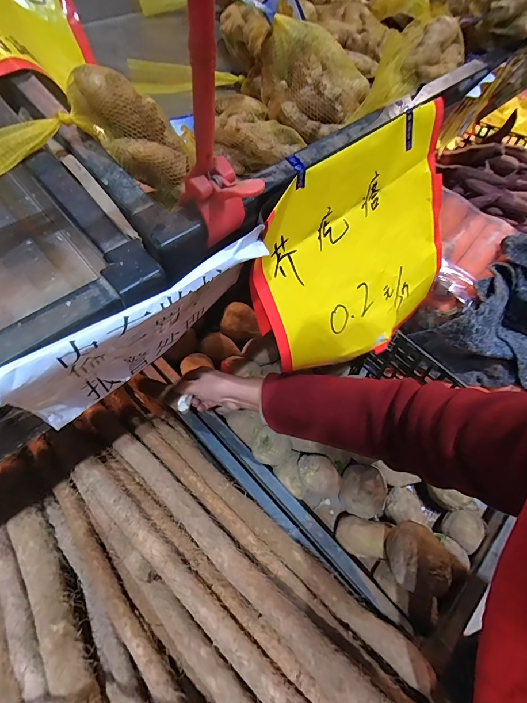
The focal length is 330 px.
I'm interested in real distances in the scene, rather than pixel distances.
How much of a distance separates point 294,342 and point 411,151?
25.5 centimetres

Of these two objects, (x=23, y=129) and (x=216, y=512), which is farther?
(x=216, y=512)

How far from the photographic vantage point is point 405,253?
0.434 meters

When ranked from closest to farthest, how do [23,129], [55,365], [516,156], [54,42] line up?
[55,365], [23,129], [54,42], [516,156]

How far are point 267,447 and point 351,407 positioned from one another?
0.206m

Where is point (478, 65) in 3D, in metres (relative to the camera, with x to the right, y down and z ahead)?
(0.265, -0.353, 0.408)

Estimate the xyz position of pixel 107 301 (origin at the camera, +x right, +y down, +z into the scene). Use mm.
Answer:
(-94, -30, 200)

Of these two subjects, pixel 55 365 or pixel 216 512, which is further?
pixel 216 512

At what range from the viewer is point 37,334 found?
184 mm

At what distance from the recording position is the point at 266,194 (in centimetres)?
26.9

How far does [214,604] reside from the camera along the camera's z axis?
14.83 inches

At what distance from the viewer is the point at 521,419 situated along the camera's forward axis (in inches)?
9.26

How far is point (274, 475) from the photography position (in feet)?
1.831

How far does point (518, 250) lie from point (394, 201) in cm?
30.5

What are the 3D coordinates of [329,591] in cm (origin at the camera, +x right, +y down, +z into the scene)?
(8.7, 31.4, 43.3)

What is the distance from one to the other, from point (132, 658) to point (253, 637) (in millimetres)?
145

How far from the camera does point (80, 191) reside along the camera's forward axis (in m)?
0.225

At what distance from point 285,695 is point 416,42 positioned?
2.513 feet

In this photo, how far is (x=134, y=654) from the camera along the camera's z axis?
37.7 cm

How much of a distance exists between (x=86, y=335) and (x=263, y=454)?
40.5 centimetres

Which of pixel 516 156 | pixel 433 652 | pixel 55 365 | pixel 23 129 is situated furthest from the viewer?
pixel 516 156

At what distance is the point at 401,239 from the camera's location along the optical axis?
16.57 inches

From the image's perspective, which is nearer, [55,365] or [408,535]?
[55,365]
